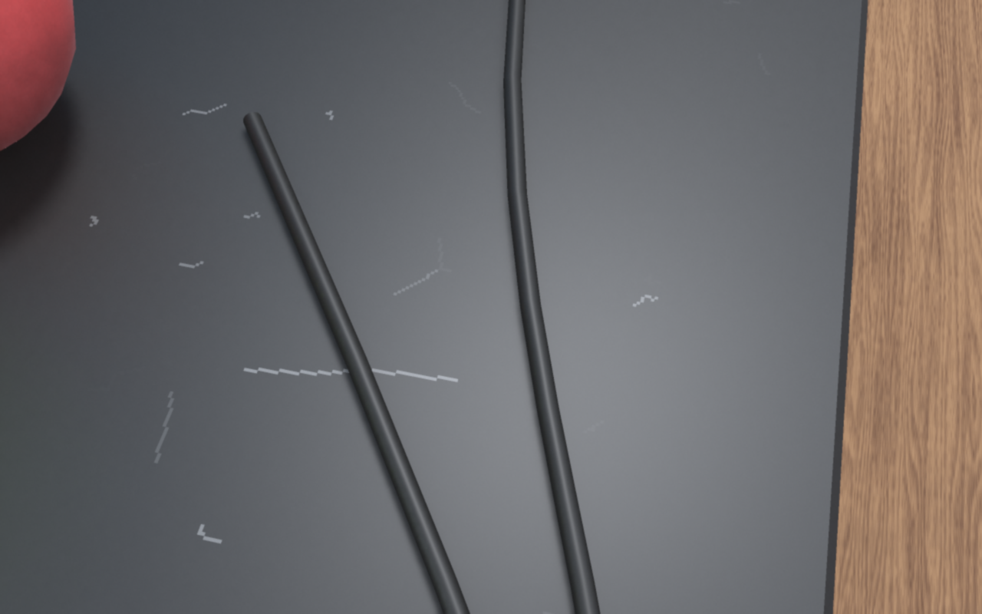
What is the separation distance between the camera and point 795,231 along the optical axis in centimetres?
23.1

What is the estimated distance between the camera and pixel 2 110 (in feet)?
0.71

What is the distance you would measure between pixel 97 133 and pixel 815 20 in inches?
6.60

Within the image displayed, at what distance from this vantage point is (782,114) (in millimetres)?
249

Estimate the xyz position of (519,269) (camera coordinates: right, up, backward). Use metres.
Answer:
(0.006, 0.007, -0.221)

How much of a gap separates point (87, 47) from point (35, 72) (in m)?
0.04

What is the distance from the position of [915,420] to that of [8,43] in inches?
36.56

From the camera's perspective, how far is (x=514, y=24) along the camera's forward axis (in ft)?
0.85

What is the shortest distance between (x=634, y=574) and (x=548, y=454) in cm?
2.6

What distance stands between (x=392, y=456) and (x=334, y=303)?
35 mm

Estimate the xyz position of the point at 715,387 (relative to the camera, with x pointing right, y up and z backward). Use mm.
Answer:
(42, -15, -210)

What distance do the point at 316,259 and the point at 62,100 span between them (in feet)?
0.25

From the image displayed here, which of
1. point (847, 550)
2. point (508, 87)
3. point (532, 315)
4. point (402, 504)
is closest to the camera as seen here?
point (402, 504)

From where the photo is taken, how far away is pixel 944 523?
0.94 m

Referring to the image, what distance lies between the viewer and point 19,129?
22.5 cm

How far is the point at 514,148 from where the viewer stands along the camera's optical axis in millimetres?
238

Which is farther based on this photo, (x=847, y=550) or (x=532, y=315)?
(x=847, y=550)

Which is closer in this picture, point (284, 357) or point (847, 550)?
point (284, 357)

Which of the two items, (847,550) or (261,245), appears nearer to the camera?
(261,245)

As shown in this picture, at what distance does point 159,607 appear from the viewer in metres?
0.19

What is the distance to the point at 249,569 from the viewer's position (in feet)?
0.62

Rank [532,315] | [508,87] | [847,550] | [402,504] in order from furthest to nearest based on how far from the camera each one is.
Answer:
[847,550]
[508,87]
[532,315]
[402,504]

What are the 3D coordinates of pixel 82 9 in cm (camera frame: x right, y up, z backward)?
(-9.8, 7.1, -26.7)
